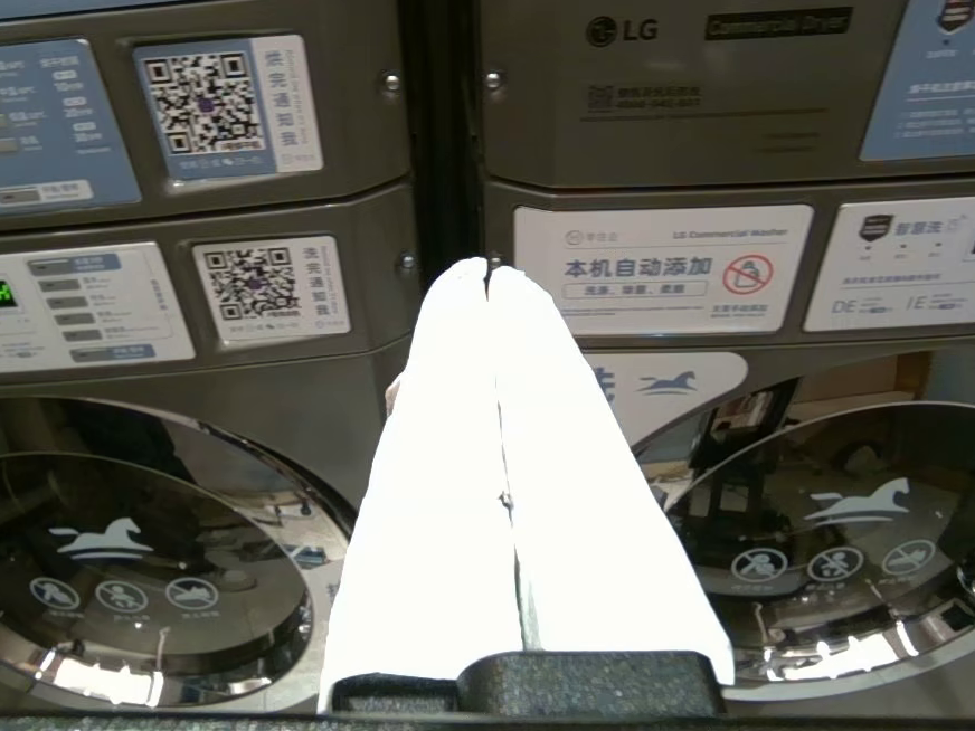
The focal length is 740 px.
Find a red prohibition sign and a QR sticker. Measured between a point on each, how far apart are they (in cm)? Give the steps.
Red prohibition sign: pixel (748, 274), depth ≈ 52.1 cm
QR sticker: pixel (258, 284), depth ≈ 54.5 cm
Offset in the image plane ≈ 35.2 cm
Depth offset = 54.5 − 52.1 = 2.4 cm
Total distance = √(offset in the image plane² + depth offset²) = √(35.2² + 2.4²) = 35.3 cm
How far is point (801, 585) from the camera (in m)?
0.780
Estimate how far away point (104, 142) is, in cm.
46.6
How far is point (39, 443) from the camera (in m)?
0.658
